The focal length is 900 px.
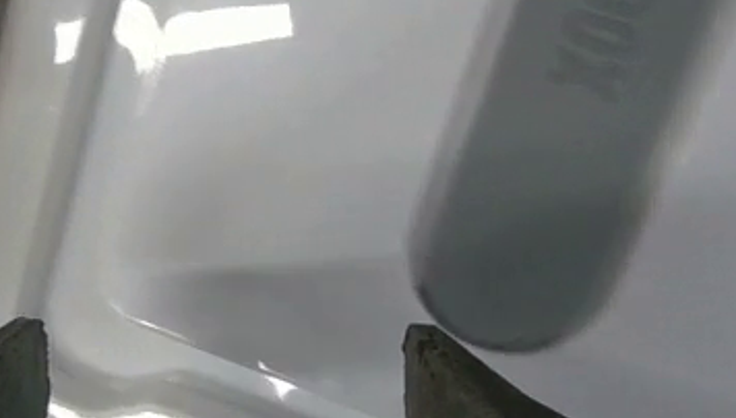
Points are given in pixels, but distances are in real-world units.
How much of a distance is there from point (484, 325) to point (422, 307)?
0.039 ft

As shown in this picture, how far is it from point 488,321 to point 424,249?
18mm

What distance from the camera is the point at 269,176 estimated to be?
17.0cm

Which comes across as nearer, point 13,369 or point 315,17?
point 13,369

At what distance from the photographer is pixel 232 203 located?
0.172 meters

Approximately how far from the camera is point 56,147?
174 mm

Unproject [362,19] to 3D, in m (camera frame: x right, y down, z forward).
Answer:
(-0.001, -0.034, 0.162)

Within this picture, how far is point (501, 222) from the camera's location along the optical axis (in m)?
0.166

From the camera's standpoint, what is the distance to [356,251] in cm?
17.0

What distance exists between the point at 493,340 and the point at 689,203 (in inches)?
1.63

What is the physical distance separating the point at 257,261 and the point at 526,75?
60 mm

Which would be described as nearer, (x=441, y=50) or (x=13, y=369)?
(x=13, y=369)

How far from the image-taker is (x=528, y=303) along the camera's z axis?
16.8cm

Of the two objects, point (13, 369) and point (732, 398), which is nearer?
point (13, 369)

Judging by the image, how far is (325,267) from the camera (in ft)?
0.563

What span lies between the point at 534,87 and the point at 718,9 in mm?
31

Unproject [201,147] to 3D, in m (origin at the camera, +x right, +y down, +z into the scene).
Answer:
(-0.032, -0.012, 0.170)

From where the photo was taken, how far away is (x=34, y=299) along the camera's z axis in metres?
0.181

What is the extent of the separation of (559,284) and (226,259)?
6.2 cm

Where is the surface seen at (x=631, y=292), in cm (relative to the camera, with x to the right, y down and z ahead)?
(4.6, 1.5, 16.5)

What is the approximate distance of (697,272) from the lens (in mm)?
164
